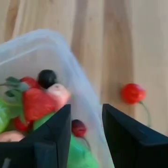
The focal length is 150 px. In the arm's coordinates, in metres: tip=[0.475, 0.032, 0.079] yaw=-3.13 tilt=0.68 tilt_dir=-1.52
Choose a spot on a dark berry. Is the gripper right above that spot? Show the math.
Dark berry: pixel (46, 76)
Going straight down, the gripper lands at: (83, 120)
Error right in the image ≈ -0.040 m
Error up in the image ≈ 0.044 m
Image right, in the arm's axes = (cos(yaw), sin(yaw)) = (cos(-3.13), sin(-3.13)) = (-1.000, -0.012)
Image up, in the arm's axes = (-sin(yaw), cos(yaw)) = (0.012, -1.000)
Move = error right × image right + error up × image up = -0.040 × (-1.000, -0.012) + 0.044 × (0.012, -1.000) = (0.041, -0.044) m
Target = tip + move = (0.475, 0.032) + (0.041, -0.044) = (0.516, -0.012) m
Length of the move = √(0.041² + (-0.044)²) = 0.060 m
Lined up (within 0.02 m)? 0.060 ≥ 0.02, so no
